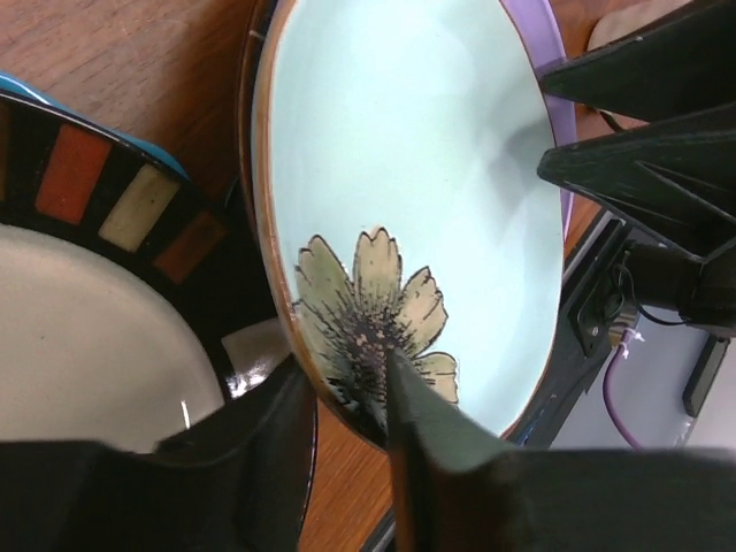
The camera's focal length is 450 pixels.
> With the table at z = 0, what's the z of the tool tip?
The tips are 3.4in up.
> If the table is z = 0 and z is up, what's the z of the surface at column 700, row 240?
It's 5.4in up.
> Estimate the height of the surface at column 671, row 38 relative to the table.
It's 4.4in up.
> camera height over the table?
The camera is at 7.8in.
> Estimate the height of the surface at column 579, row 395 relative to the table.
Its height is 0.0in.
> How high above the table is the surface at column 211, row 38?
Its height is 0.0in.
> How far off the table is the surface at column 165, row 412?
Its height is 1.7in.
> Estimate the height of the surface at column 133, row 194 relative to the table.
Its height is 2.0in.
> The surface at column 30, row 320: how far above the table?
It's 1.7in up.
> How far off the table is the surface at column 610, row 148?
Its height is 4.5in.
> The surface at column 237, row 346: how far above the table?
It's 1.9in up.
